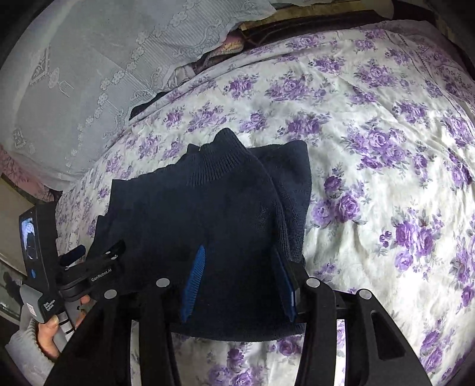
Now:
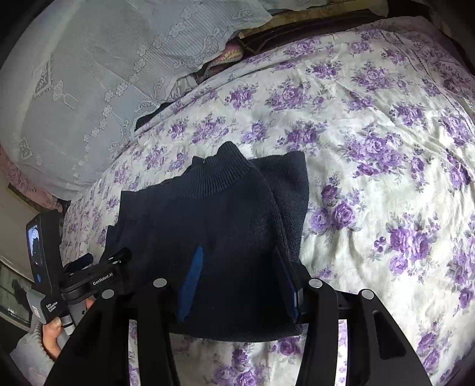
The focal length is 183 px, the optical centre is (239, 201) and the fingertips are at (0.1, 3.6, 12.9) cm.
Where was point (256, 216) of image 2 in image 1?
[255, 207]
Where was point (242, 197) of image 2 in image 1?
[241, 186]
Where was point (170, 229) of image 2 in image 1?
[161, 219]
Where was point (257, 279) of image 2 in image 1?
[256, 274]
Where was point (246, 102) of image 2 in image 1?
[245, 92]
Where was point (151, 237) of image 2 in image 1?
[145, 229]
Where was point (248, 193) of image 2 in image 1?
[247, 182]
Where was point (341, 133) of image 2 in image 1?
[344, 126]
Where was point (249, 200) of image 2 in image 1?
[248, 190]
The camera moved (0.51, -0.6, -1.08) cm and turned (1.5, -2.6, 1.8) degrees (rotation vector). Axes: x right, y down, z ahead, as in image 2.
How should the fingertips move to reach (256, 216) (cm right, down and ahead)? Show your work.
Match in image 1: (255, 207)
Lens distortion: small
Without the rotation = (255, 207) rotated by (-1.5, 2.6, -1.8) degrees = (264, 211)
Disparity in x = 264 - 256 = 8 px, too small to triangulate
Depth by eye ≈ 15.0 cm
Right of the camera = (x - centre x) * depth / focal length = (256 - 239) * 15.0 / 183 = 1.4 cm
Down from the camera = (y - centre y) * depth / focal length = (216 - 201) * 15.0 / 183 = 1.2 cm
Offset = (right, down, depth) - fingertips = (1.4, 1.2, 15.0) - (0.1, 3.6, 12.9) = (1.3, -2.4, 2.1) cm
Between the fingers? no
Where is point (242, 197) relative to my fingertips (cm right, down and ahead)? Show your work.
Match in image 1: (241, 186)
Lens distortion: small
Without the rotation = (241, 186) rotated by (-1.5, 2.6, -1.8) degrees = (249, 191)
Disparity in x = 249 - 242 = 7 px, too small to triangulate
Depth by eye ≈ 17.3 cm
Right of the camera = (x - centre x) * depth / focal length = (242 - 239) * 17.3 / 183 = 0.3 cm
Down from the camera = (y - centre y) * depth / focal length = (197 - 201) * 17.3 / 183 = -0.4 cm
Offset = (right, down, depth) - fingertips = (0.3, -0.4, 17.3) - (0.1, 3.6, 12.9) = (0.2, -4.0, 4.4) cm
Between the fingers? no
